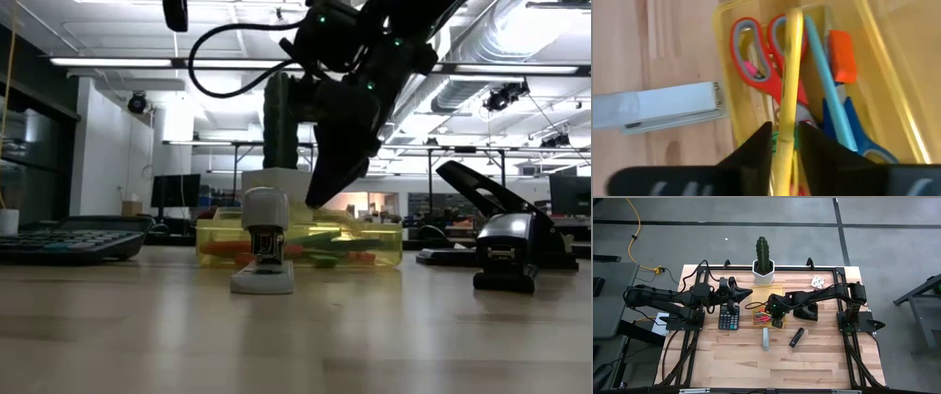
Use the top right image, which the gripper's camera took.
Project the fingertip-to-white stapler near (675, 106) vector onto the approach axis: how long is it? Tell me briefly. About 3.3 centimetres, forward only.
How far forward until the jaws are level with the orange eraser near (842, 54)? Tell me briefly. Approx. 5.7 centimetres.
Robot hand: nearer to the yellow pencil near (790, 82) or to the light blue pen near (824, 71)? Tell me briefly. Pretty sure it's the yellow pencil.
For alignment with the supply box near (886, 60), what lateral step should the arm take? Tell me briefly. Probably 9.6 centimetres to the right.
